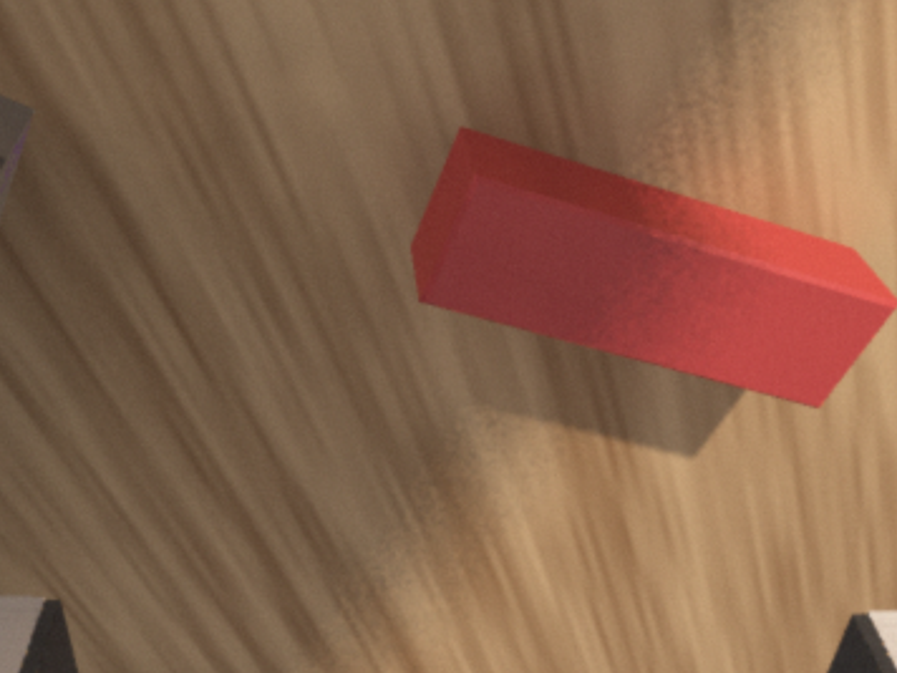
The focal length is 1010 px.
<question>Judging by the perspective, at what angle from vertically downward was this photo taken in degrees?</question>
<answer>35</answer>
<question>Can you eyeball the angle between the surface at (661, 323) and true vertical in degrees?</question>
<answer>90</answer>
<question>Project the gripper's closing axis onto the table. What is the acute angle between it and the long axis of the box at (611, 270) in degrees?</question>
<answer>18</answer>
